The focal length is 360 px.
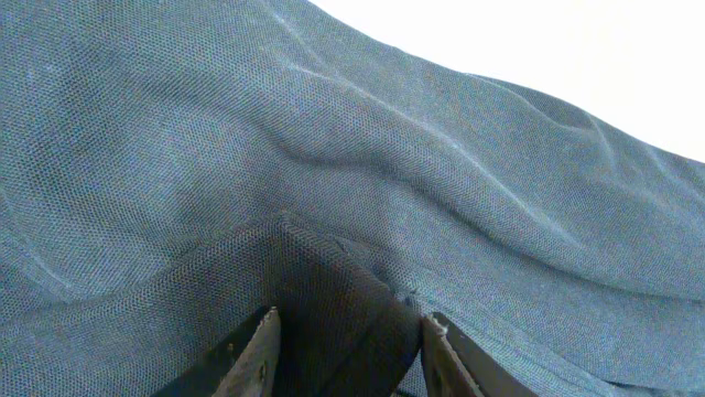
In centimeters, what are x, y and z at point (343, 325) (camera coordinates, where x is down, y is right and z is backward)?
(3.5, -0.3, -10.0)

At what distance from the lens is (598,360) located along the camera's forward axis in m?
0.14

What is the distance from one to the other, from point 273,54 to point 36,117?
2.81 inches

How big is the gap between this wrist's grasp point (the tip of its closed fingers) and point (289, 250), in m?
0.03

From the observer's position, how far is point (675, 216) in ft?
0.59

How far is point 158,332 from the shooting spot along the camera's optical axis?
104mm

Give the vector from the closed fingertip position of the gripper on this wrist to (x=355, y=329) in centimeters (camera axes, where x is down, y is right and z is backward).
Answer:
(0.2, 0.1, -0.4)

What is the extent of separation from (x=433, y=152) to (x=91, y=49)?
114 mm

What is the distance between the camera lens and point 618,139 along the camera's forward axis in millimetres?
196

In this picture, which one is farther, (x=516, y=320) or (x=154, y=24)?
(x=516, y=320)

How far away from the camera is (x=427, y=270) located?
13.2 centimetres

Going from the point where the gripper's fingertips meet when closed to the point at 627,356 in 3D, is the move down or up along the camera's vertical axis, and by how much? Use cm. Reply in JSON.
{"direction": "down", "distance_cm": 3.2}

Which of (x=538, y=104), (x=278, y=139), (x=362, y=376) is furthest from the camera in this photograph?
(x=538, y=104)

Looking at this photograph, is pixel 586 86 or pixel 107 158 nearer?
pixel 107 158

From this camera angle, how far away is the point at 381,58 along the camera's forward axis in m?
0.17

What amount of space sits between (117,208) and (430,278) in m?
0.10

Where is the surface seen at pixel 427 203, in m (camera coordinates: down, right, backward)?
(0.002, 0.029, -0.140)

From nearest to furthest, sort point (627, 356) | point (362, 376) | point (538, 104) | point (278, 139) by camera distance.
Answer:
point (362, 376)
point (278, 139)
point (627, 356)
point (538, 104)

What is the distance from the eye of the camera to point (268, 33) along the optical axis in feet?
0.41

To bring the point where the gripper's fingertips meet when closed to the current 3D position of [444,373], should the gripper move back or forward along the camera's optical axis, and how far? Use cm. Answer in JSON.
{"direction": "back", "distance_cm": 2.0}

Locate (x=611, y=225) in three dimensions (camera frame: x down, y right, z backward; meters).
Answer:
(0.012, 0.119, -0.163)

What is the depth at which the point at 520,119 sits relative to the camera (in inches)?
7.06

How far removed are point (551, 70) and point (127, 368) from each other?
0.786 ft

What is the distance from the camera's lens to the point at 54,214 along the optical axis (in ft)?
0.34

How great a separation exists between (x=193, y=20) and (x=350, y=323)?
4.15 inches

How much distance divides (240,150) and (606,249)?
0.16m

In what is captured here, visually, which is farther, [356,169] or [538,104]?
[538,104]
